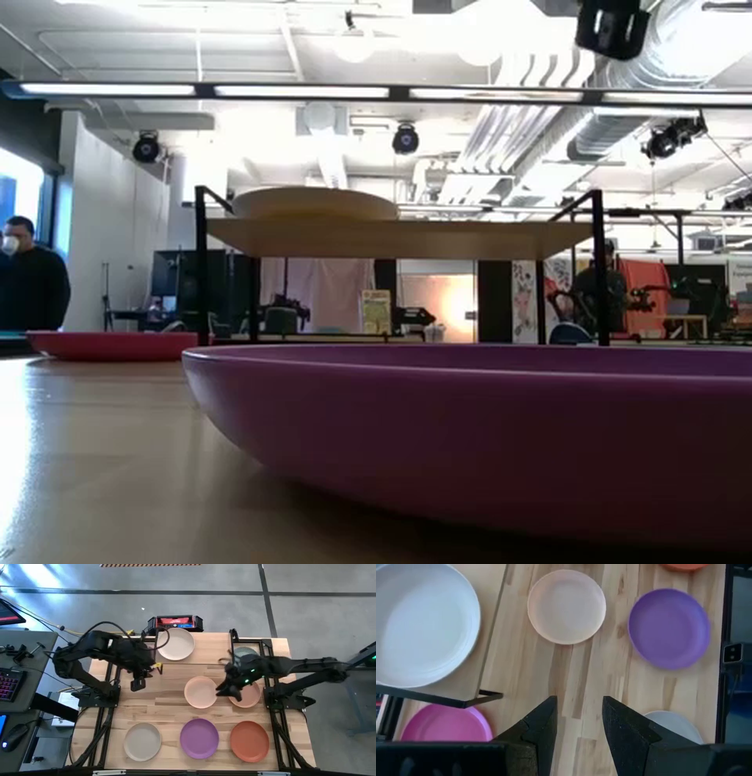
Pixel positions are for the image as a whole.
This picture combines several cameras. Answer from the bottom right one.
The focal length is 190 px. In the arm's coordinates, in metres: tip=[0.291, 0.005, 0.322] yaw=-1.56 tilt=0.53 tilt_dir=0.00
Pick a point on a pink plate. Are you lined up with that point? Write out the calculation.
Pink plate: at (443, 723)
Going straight down, the gripper lands at: (569, 706)
Error right in the picture ~ -0.281 m
Error up in the picture ~ -0.040 m
Picture right, in the arm's axes = (cos(yaw), sin(yaw)) = (cos(-1.56), sin(-1.56)) = (0.011, -1.000)
Picture up, in the arm's axes = (-sin(yaw), cos(yaw)) = (1.000, 0.011)
Move = error right * picture right + error up * picture up = -0.281 * (0.011, -1.000) + (-0.040) * (1.000, 0.011) = (-0.043, 0.281) m
Goal = tip + move = (0.291, 0.005) + (-0.043, 0.281) = (0.248, 0.286) m
Distance to move = sqrt((-0.043)**2 + 0.281**2) = 0.284 m
Lined up (within 0.02 m)? 0.284 >= 0.02, so no
